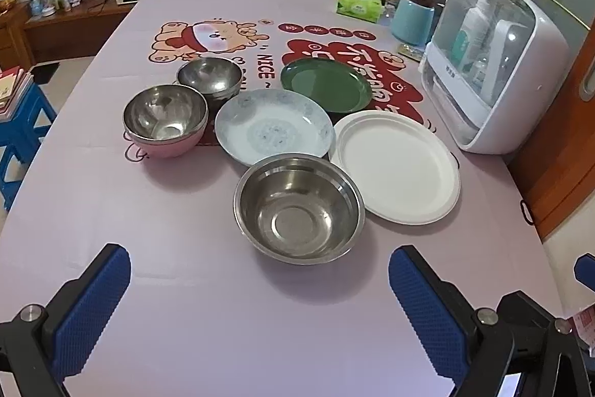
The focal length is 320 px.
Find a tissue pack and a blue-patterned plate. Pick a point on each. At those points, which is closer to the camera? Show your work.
Tissue pack: pixel (360, 3), depth ≈ 81.3 cm
Blue-patterned plate: pixel (273, 127), depth ≈ 50.0 cm
Compare the depths: 50.0 < 81.3
Closer: blue-patterned plate
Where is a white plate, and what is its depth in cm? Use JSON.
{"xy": [398, 168], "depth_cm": 46.3}
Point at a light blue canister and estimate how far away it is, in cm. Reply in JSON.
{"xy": [413, 17], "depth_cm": 71.0}
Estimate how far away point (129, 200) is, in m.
0.40
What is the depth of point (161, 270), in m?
0.34
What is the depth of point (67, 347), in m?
0.06
